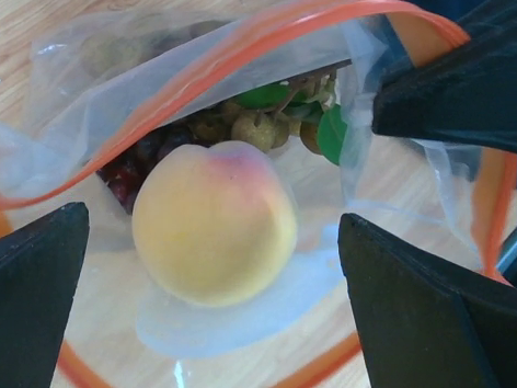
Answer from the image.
the yellow oval fruit at (215, 212) width	2.8 inches
depth to the yellow oval fruit at (215, 212)	6.9 inches
